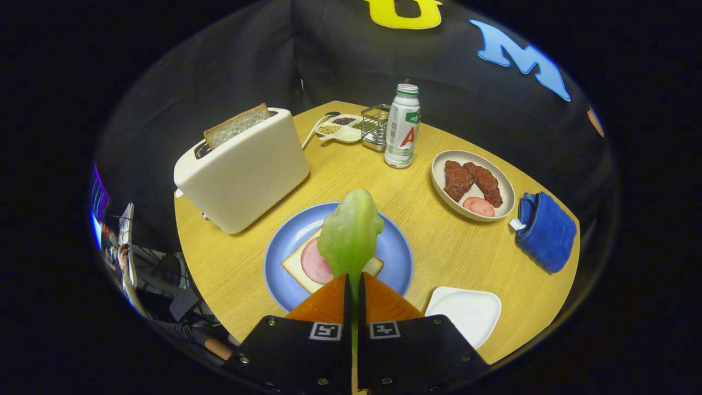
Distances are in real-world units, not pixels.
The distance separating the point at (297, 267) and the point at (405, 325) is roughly 177 millimeters.
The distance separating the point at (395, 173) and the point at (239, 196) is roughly 297 millimeters.
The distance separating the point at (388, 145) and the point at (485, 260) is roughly 314 millimeters.
